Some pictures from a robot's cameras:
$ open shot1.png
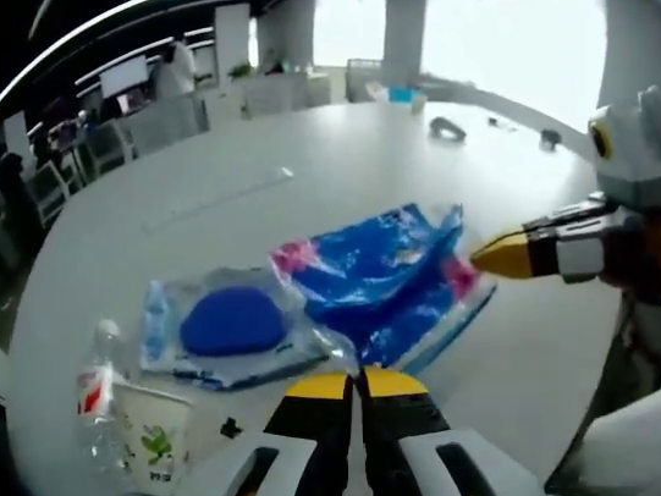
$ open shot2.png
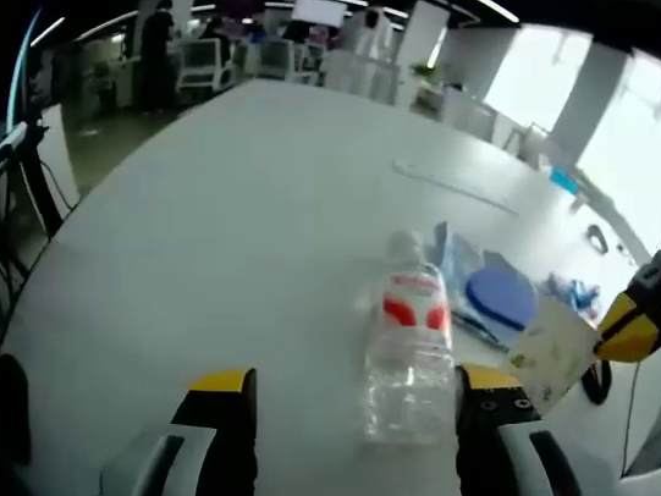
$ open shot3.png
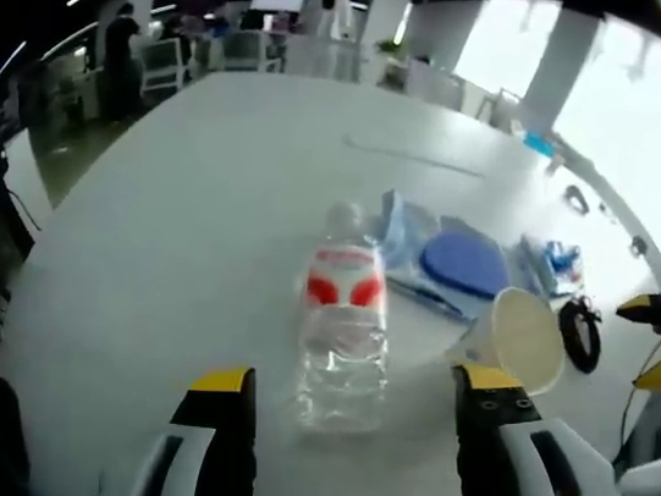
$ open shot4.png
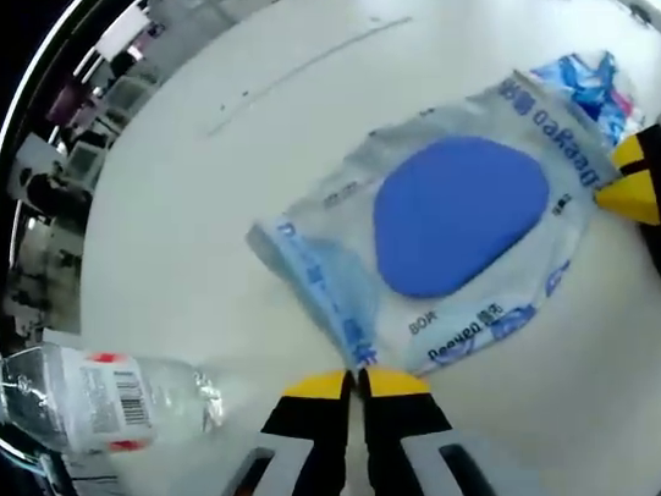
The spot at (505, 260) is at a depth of 107 mm.
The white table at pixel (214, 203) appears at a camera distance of 211 mm.
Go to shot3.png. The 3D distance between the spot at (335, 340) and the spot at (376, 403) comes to 67 mm.
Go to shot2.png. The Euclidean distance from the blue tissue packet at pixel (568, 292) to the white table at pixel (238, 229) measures 436 mm.
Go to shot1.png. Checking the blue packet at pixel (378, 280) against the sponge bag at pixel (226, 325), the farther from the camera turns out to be the sponge bag.
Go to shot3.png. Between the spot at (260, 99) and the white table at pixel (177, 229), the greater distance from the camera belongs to the spot at (260, 99).
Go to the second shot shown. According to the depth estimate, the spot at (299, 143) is 411 mm from the camera.
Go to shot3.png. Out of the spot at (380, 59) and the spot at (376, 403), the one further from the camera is the spot at (380, 59).
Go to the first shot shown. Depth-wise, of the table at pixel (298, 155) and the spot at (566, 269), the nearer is the spot at (566, 269).
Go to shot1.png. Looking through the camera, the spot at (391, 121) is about 814 mm away.
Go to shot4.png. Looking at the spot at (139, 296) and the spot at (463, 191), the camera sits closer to the spot at (463, 191).
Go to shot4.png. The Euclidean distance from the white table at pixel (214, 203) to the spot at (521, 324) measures 238 mm.
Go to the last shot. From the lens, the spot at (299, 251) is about 140 mm away.
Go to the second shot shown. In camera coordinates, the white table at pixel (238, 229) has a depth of 245 mm.
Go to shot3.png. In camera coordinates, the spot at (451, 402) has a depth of 155 mm.
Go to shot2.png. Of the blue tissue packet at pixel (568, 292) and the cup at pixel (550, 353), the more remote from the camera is the blue tissue packet.
